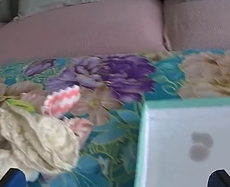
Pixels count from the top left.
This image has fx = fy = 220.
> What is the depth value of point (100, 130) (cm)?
Looks like 29.3 cm.
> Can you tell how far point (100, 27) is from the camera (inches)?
Estimated at 23.2 in.
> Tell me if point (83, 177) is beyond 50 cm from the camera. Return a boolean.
false
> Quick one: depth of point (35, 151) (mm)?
Around 183 mm.
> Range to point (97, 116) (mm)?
Point (97, 116) sits about 316 mm away.
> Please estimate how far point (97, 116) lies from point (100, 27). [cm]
Roughly 34.9 cm in a straight line.
